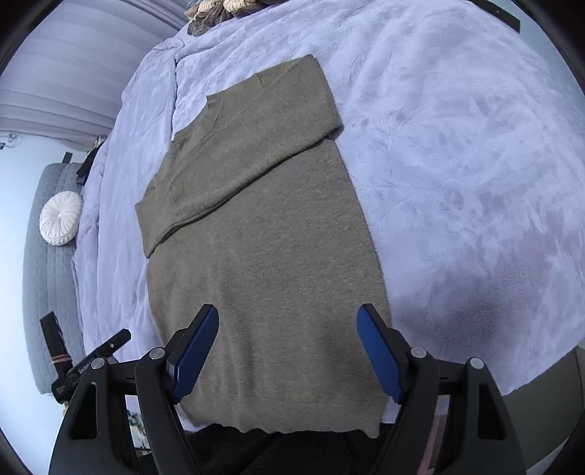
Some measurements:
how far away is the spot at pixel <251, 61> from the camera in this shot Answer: It's roughly 31.0 cm from the lens.
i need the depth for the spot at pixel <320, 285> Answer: 21.7 cm or so.
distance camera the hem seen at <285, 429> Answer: It's about 20.1 cm away.
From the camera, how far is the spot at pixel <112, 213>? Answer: The spot at pixel <112, 213> sits about 54.6 cm away.
